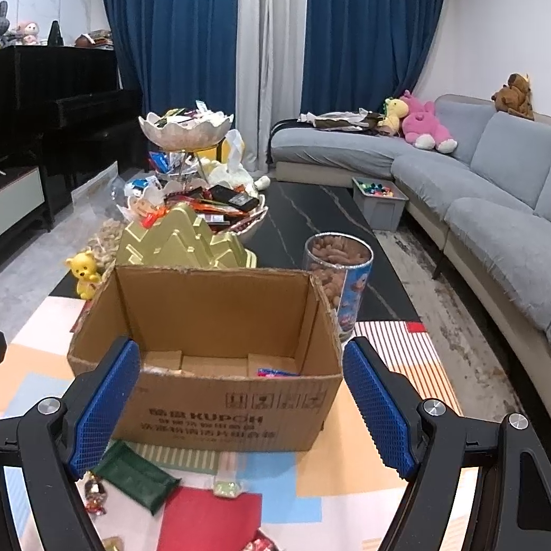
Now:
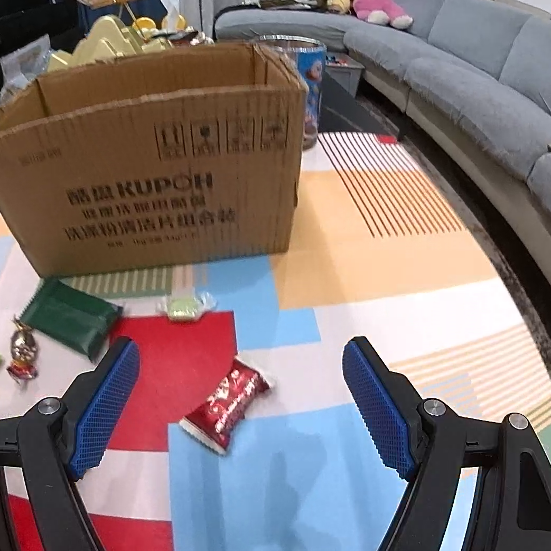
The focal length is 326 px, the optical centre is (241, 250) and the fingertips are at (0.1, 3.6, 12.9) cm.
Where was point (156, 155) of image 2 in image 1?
[224, 405]
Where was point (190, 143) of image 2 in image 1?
[250, 402]
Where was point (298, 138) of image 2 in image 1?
[331, 401]
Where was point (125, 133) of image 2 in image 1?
[203, 392]
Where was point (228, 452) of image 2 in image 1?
out of view
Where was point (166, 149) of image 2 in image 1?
[232, 403]
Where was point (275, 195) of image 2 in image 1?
[307, 428]
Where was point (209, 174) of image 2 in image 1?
[261, 416]
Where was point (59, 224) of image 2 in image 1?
[137, 420]
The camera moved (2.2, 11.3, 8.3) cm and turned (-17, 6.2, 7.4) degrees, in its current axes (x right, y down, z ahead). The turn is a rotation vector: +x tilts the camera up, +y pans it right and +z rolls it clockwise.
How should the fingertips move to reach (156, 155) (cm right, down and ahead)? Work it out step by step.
Same point in image 1: (224, 405)
Lens distortion: too large to triangulate
Depth: about 19.4 cm
Right of the camera: about -5.3 cm
Down from the camera: about -5.9 cm
Offset = (right, down, depth) - fingertips = (-5.3, -5.9, 19.4) - (0.1, 3.6, 12.9) = (-5.4, -9.5, 6.5) cm
Is that point where the fingertips would close? no
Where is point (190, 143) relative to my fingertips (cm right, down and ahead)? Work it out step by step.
Same point in image 1: (250, 402)
Lens distortion: too large to triangulate
Depth: about 19.1 cm
Right of the camera: about -3.1 cm
Down from the camera: about -6.5 cm
Offset = (right, down, depth) - fingertips = (-3.1, -6.5, 19.1) - (0.1, 3.6, 12.9) = (-3.2, -10.1, 6.2) cm
Is that point where the fingertips would close? no
